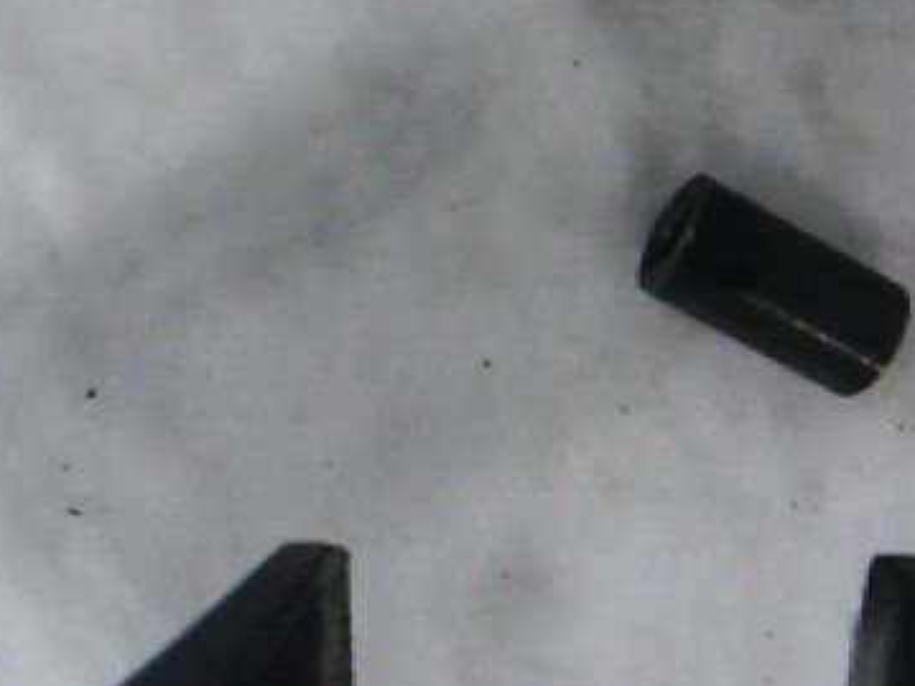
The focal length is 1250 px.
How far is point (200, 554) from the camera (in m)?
0.17
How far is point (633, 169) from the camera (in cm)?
16.9
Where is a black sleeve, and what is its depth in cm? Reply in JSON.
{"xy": [770, 286], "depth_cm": 16.0}
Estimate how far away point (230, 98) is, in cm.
16.0
